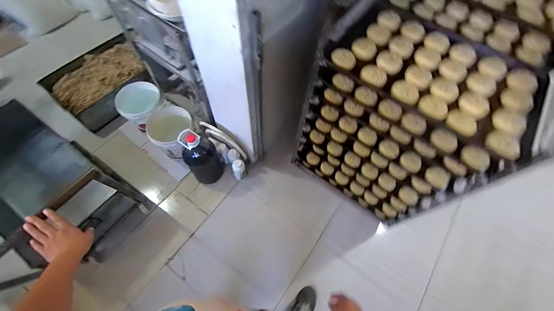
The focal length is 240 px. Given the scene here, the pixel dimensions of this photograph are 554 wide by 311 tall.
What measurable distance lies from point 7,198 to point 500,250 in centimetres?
290.6

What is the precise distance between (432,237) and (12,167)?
93.82 inches

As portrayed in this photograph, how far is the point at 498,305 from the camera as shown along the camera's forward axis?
4.695 ft

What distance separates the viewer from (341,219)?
1505mm

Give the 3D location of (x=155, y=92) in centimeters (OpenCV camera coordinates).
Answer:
(-80.4, -41.9, 162.1)

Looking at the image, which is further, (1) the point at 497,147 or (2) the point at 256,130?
(2) the point at 256,130

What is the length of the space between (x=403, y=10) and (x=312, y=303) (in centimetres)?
137.2

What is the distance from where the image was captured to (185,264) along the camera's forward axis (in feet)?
4.46

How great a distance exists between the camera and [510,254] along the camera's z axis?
1438mm

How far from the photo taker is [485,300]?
148.1cm

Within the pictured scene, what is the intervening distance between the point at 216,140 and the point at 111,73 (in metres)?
0.92

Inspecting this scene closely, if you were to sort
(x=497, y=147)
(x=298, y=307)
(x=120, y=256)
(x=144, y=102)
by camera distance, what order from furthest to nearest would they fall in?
(x=144, y=102) → (x=120, y=256) → (x=298, y=307) → (x=497, y=147)

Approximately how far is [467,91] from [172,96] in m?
1.52

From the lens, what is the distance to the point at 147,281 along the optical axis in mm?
1281

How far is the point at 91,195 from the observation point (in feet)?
4.34

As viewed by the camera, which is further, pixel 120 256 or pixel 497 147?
pixel 120 256

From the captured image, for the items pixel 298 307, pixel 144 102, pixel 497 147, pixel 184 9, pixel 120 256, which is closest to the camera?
pixel 497 147

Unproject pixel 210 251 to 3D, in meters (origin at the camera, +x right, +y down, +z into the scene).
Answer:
(-0.386, 0.559, 1.424)

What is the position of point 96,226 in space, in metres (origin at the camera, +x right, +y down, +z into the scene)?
(-0.824, 0.323, 1.115)

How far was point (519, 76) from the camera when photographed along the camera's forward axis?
0.75 meters

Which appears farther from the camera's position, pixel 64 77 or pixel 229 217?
pixel 64 77

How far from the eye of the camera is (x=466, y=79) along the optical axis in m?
0.75

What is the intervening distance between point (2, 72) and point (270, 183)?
2140 mm
